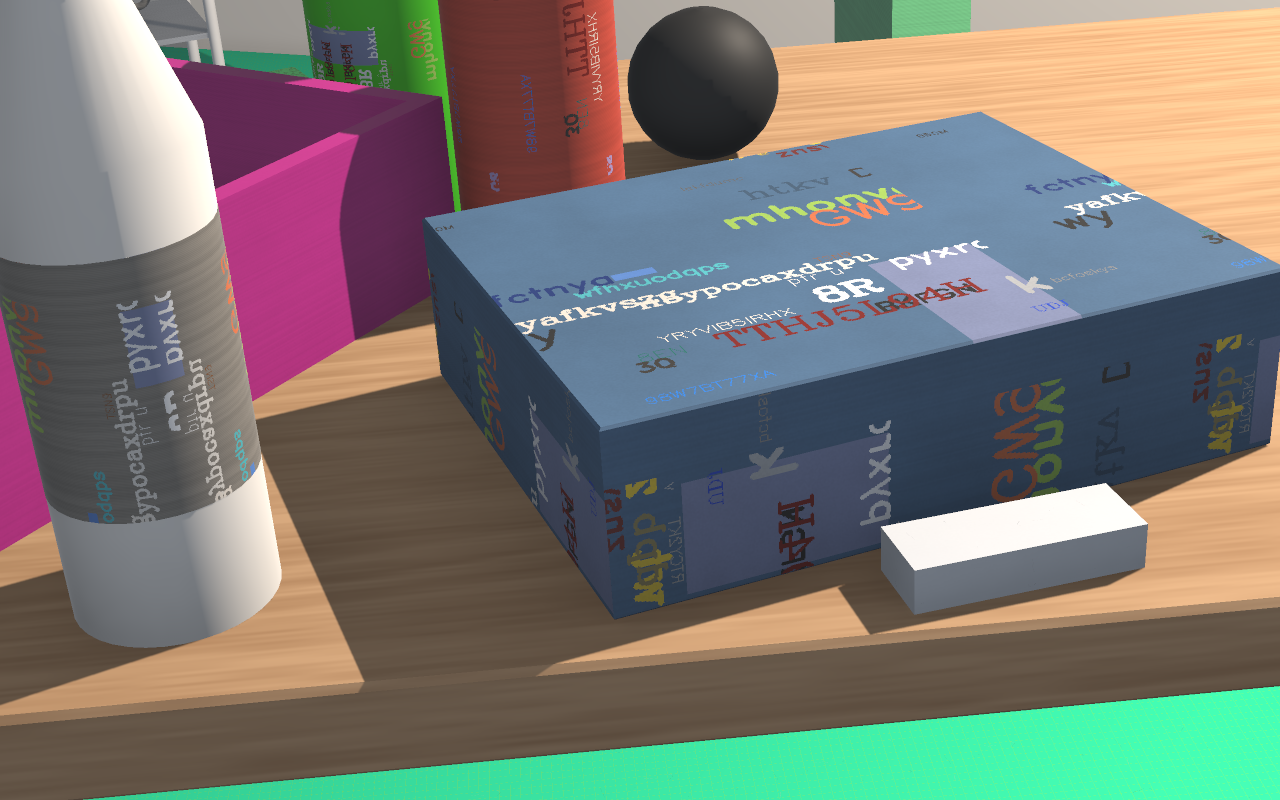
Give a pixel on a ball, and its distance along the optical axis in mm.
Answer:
(702,83), 796 mm

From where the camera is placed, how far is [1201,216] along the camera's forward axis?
2.438ft

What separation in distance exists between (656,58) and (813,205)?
21.5 cm

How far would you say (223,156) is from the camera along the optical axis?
766 mm

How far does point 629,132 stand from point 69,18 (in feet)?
1.518

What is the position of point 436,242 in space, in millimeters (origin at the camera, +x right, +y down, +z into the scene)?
(-68, -53, 612)

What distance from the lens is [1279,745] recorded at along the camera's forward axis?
5.777 ft

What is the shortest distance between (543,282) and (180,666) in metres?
0.161

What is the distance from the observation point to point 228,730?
1.600 ft

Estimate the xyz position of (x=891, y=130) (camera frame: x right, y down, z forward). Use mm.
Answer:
(93, -100, 677)

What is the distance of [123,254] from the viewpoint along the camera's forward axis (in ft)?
1.499

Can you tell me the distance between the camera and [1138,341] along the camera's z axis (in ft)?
1.751

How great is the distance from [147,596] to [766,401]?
0.178 m

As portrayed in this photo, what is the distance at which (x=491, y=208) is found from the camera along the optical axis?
629 millimetres

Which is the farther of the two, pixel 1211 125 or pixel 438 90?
pixel 1211 125

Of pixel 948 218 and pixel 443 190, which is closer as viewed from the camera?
pixel 948 218

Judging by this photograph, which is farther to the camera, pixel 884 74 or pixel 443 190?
pixel 884 74

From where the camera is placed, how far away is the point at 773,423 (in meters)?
0.497
